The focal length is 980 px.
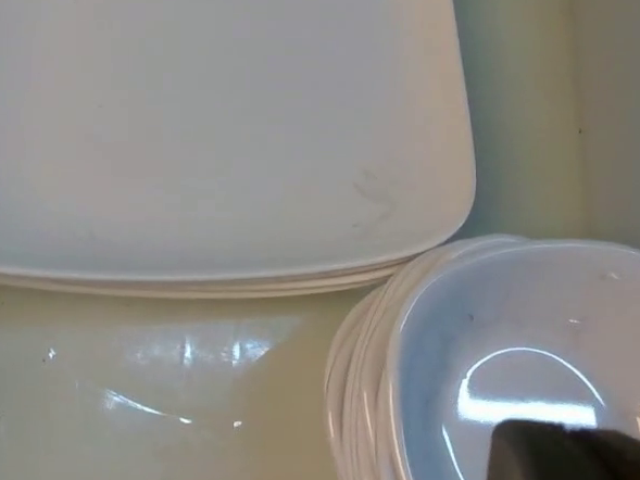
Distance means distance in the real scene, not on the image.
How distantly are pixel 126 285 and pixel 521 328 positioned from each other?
13.4cm

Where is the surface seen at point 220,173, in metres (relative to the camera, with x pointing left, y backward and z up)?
(0.036, -0.352, 0.024)

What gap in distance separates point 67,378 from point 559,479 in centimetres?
26.7

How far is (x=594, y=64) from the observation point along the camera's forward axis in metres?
0.439

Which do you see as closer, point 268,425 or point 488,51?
point 268,425

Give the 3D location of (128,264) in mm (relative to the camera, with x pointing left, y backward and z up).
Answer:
(63, -318, -8)

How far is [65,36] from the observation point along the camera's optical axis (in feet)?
1.125

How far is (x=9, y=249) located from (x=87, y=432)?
0.071m

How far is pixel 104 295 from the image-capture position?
344 millimetres

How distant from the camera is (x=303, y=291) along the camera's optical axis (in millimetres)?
345

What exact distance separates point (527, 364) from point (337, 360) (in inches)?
2.57

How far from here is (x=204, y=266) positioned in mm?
326

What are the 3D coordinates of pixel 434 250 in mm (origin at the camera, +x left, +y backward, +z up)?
(-38, -339, -3)

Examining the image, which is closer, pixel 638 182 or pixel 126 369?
pixel 126 369

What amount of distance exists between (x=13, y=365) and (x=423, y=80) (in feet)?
0.608

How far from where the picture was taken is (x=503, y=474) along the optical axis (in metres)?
0.096

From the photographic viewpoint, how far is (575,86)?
0.444m

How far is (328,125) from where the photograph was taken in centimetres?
37.0

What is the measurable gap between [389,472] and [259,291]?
0.252 ft

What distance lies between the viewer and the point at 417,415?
0.310 meters
